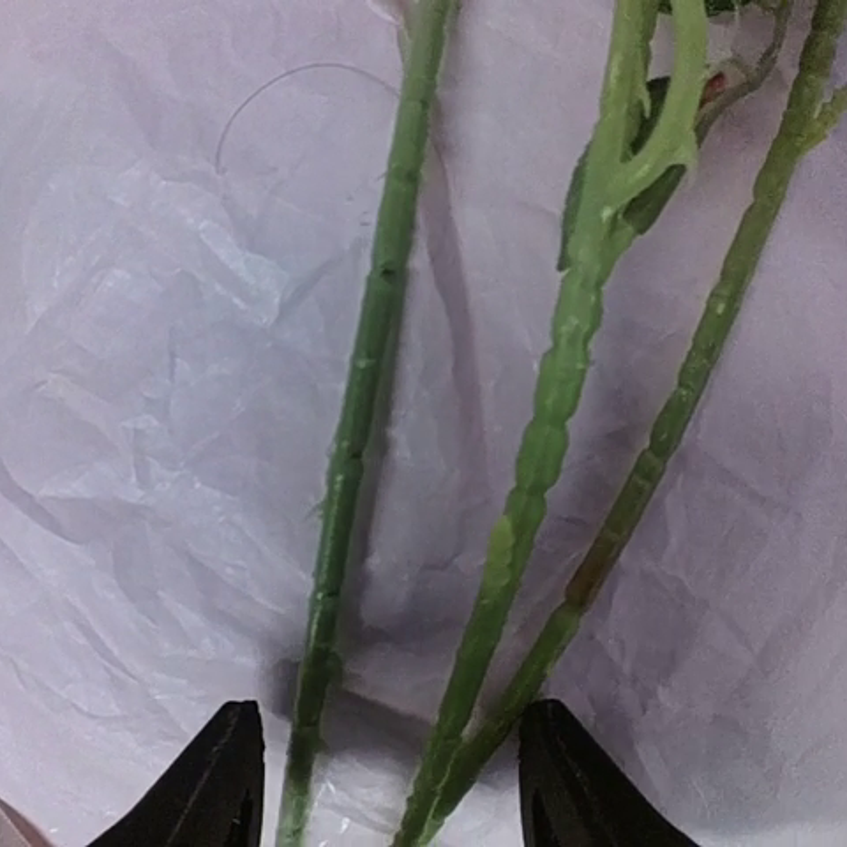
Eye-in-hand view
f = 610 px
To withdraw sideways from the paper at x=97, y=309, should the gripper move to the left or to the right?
Right
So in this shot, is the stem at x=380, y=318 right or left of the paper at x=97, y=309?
Right
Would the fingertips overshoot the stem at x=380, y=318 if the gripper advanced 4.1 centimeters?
Yep
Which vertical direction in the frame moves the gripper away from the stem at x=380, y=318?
Down
